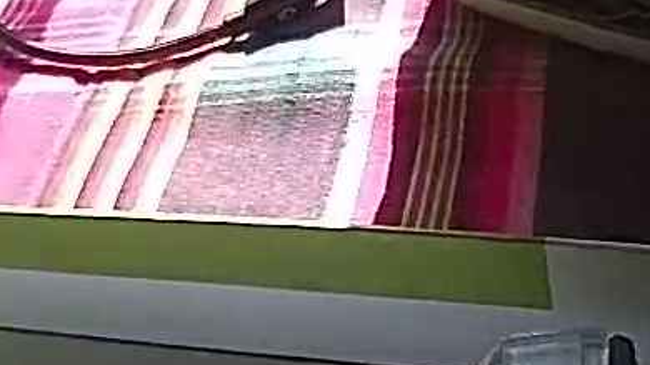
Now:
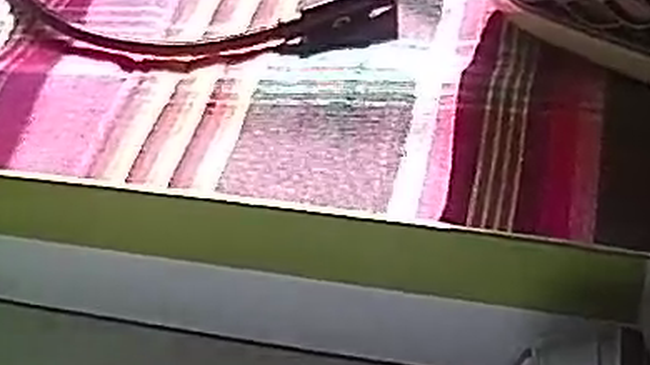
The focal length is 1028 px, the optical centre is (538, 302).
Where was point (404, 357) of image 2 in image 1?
[333, 355]
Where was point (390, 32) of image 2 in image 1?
[337, 19]
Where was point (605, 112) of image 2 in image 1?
[546, 82]
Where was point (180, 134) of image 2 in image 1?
[131, 142]
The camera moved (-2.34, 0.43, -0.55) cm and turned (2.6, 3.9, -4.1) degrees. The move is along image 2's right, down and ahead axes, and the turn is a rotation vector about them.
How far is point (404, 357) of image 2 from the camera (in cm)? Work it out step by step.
In image 1: (333, 355)
Lens distortion: small
Corrected for the turn = (333, 355) rotated by (-2.6, -3.9, 4.1) degrees = (253, 385)
Shift in x = 253 − 404 = -151 px
Pixels from centre = 253 − 538 = -285 px
Depth = (focal length × move right − pixels from centre × move ahead) ÷ shift = (1028 × (-2.34) − (-285) × (-0.55)) ÷ (-151) = (-2405.52 − 156.75) ÷ (-151) = -2562.27 ÷ (-151) = 17.0 cm
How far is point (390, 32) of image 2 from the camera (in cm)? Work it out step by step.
In image 1: (337, 19)
Lens distortion: too large to triangulate
Depth ≈ 23.0 cm
